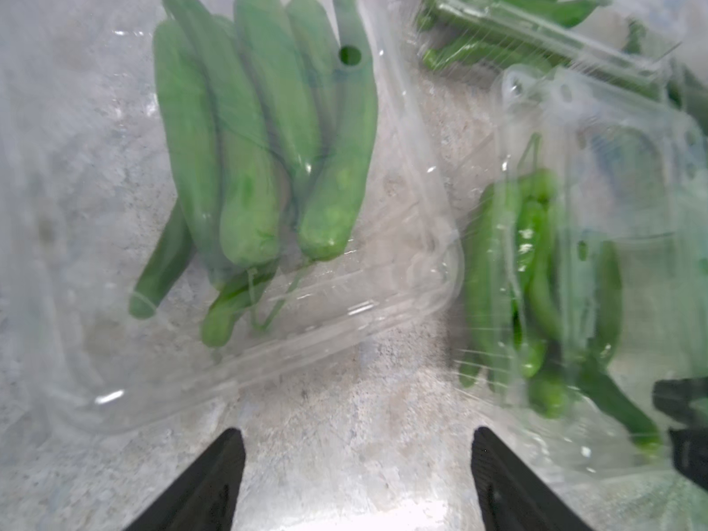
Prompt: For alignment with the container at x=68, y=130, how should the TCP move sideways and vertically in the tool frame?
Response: Left: 12.8 centimeters and up: 8.0 centimeters.

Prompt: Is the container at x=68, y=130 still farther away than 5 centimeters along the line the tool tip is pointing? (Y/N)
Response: Y.

